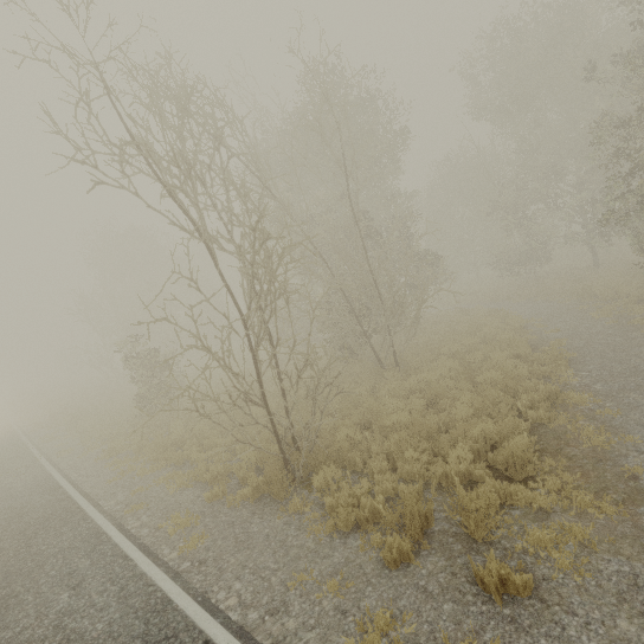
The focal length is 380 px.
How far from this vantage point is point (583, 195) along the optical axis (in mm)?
20316

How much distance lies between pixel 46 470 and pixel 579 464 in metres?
15.8

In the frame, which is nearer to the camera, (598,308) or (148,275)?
(598,308)

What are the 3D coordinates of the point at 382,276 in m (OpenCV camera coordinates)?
(3.08, -2.23, 18.86)

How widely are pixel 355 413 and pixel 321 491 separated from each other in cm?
314

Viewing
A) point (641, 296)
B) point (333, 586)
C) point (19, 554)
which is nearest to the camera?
point (333, 586)

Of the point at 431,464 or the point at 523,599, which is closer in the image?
the point at 523,599

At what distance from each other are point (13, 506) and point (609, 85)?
30.6 m

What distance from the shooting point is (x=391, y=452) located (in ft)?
25.7

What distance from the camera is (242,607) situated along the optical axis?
16.2 feet

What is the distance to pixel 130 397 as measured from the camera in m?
23.6

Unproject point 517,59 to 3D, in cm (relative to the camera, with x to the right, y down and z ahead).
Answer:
(1080, -1434, 2079)

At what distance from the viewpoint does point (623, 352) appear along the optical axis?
33.9ft

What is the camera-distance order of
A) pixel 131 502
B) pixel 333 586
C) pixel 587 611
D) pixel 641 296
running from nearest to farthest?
pixel 587 611 → pixel 333 586 → pixel 131 502 → pixel 641 296

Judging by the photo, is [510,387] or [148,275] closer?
[510,387]

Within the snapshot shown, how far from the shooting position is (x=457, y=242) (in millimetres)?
32430

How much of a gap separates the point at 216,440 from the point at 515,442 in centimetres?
813

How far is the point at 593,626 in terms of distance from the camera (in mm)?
3440

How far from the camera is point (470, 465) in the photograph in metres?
6.61

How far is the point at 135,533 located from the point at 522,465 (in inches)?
295

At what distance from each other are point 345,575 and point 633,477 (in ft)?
15.0

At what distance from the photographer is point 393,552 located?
483 centimetres

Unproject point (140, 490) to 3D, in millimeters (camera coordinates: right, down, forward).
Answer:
(-4579, 4297, 9690)
